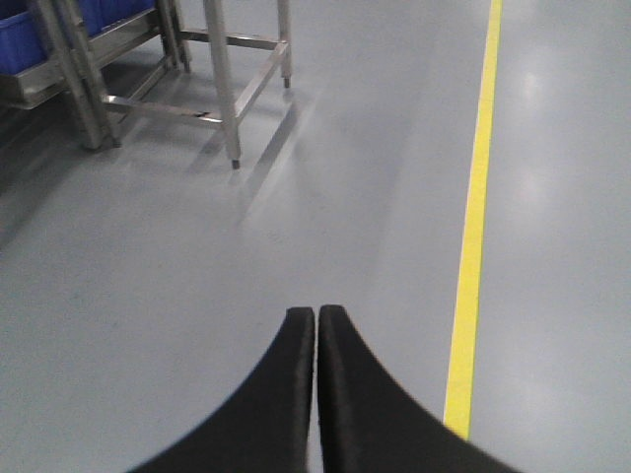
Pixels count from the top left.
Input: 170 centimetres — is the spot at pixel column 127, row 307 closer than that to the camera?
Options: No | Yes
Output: Yes
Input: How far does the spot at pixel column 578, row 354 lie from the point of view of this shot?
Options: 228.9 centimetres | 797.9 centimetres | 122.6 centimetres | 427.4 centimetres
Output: 122.6 centimetres
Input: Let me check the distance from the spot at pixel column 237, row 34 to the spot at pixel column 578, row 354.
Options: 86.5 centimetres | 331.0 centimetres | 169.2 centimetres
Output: 169.2 centimetres
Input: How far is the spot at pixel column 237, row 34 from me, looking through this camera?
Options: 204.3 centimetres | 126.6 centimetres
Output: 204.3 centimetres
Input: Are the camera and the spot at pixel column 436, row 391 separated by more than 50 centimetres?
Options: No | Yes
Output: Yes
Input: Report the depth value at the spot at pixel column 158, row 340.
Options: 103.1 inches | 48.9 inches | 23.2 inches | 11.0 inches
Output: 48.9 inches
